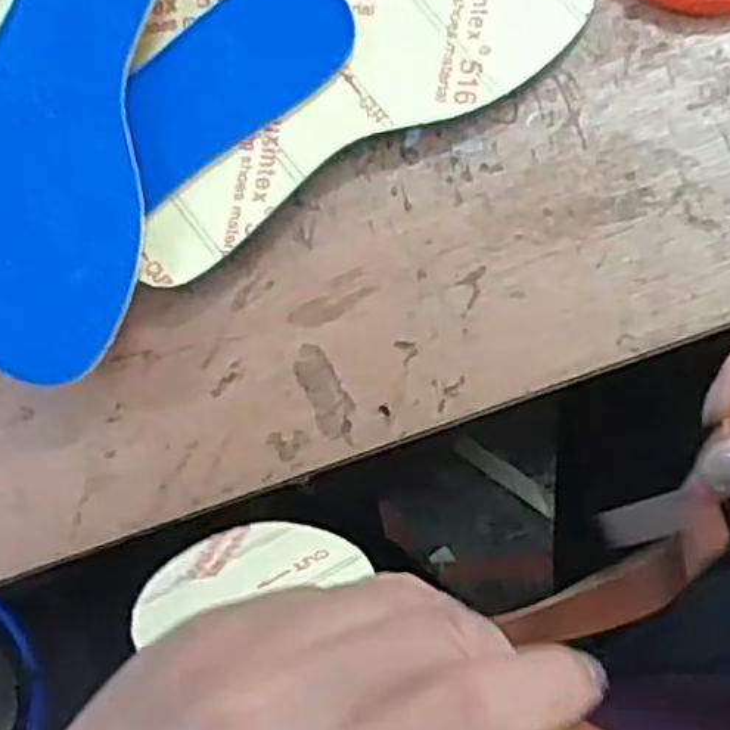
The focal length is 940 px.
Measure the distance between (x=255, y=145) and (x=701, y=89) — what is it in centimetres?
17.9

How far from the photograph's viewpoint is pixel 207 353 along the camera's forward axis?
0.390 meters

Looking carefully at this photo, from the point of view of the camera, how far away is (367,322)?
382 mm

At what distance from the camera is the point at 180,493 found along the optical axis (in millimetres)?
384

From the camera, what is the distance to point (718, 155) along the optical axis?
1.211 feet

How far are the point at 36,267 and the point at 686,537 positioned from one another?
0.878 ft

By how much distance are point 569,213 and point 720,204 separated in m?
0.058

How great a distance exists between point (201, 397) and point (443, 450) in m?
0.700

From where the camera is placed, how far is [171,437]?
1.274ft

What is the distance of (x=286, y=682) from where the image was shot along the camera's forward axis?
194 millimetres

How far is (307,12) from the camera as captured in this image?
386 millimetres

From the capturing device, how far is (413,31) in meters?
0.389

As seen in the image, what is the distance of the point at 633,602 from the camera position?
0.301 metres

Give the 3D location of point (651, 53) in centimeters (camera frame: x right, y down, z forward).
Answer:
(11.6, -12.4, 38.2)

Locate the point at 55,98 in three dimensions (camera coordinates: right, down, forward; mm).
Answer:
(-119, -102, 386)

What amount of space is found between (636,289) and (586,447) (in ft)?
0.861

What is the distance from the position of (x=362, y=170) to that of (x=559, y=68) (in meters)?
0.090

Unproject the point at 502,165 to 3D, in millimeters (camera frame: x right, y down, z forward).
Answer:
(57, -79, 385)
